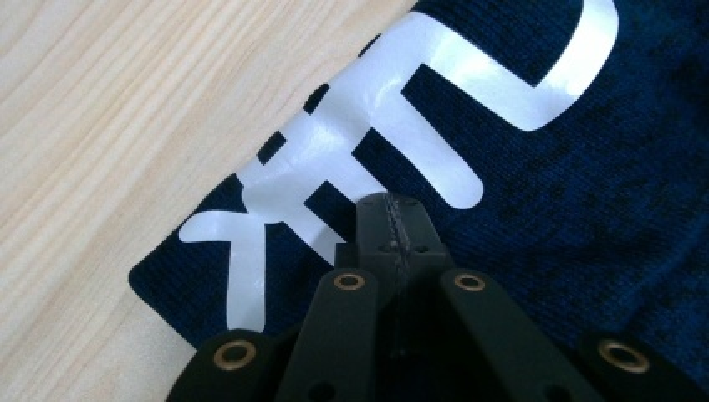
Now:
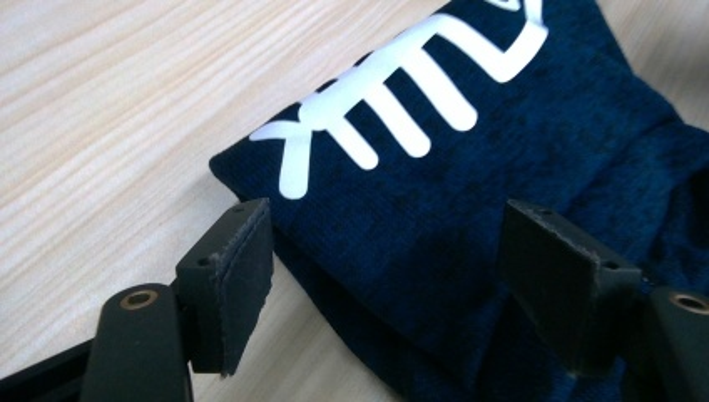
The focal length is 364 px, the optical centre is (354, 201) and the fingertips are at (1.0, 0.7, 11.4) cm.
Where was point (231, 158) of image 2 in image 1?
[156, 276]
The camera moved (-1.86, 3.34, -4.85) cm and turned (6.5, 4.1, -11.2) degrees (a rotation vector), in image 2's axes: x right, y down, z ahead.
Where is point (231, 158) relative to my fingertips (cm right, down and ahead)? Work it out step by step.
Match in image 1: (156, 276)
Lens distortion: small
Without the rotation = (156, 276) rotated by (-6.5, -4.1, 11.2) degrees = (99, 278)
Parallax in x = 99 - 231 = -132 px
Pixels from centre = 99 - 354 = -255 px
Depth = (focal length × move right - pixels from centre × move ahead) / parallax = (364 × (-1.86) - (-255) × (-4.85)) / (-132) = (-677.04 - 1236.75) / (-132) = -1913.79 / (-132) = 14.5 cm
Right of the camera = (x - centre x) × depth / focal length = (231 - 354) × 14.5 / 364 = -4.9 cm
Down from the camera = (y - centre y) × depth / focal length = (158 - 201) × 14.5 / 364 = -1.7 cm
From the fingertips = (right, down, depth) - fingertips = (-4.9, -1.7, 14.5) - (1.0, 0.7, 11.4) = (-5.9, -2.4, 3.1) cm
If I closed now, would that point be between the fingertips? no
